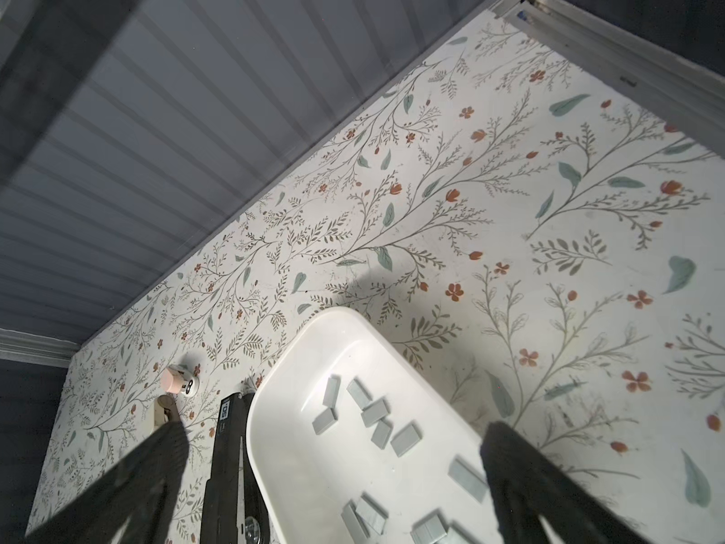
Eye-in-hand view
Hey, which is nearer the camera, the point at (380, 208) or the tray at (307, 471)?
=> tray at (307, 471)
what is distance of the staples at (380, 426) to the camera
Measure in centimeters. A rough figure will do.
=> 29
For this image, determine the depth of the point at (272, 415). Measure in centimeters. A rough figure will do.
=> 31
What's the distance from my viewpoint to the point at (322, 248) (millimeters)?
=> 417
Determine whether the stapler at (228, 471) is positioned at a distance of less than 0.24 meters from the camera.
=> No.
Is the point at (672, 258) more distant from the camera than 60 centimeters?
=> No.
